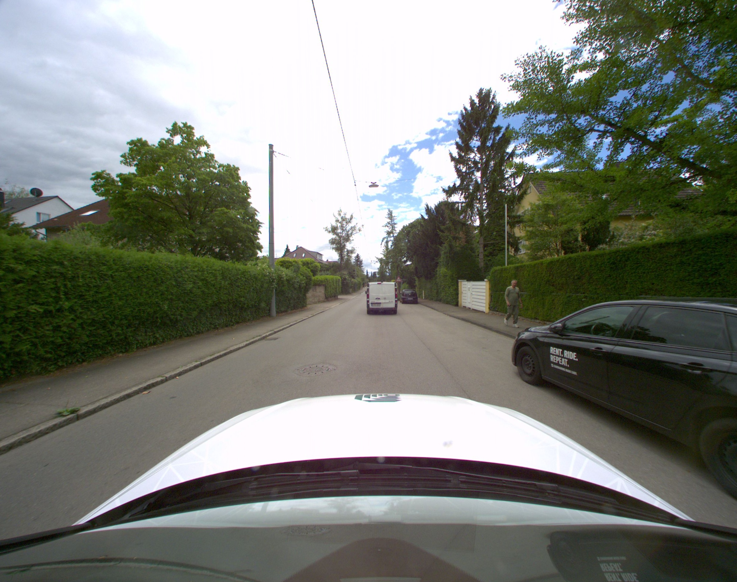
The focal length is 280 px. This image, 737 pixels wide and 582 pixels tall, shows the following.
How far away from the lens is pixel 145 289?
21.1 ft

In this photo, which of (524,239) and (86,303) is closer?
(86,303)

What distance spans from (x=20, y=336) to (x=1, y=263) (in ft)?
3.84

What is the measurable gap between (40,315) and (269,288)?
9.27 meters

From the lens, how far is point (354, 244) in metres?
57.4

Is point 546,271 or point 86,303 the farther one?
point 546,271

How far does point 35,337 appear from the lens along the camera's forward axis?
4.53 m

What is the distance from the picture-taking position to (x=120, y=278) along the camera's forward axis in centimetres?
580

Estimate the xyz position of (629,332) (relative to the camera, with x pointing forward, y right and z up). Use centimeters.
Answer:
(285, 265, -44)

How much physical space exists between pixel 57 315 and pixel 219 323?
5302 mm

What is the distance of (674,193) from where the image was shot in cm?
682

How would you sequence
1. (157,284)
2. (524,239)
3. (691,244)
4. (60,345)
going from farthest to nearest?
(524,239), (157,284), (691,244), (60,345)

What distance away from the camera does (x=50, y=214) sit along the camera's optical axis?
32644 millimetres

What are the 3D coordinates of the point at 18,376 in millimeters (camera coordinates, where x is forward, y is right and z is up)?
(4473, -5764, -1390)

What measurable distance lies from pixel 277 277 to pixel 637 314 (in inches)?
569

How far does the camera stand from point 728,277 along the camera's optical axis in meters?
4.88

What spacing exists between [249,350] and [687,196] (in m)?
11.5

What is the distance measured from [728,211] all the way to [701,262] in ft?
5.62

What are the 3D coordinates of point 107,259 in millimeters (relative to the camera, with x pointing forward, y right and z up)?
(5576, -5377, 597)

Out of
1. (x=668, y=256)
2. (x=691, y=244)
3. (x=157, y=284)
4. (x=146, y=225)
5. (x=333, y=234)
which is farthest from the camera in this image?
(x=333, y=234)

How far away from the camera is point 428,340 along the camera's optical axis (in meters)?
8.01

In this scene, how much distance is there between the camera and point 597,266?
7715 millimetres

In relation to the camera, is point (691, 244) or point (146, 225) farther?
point (146, 225)
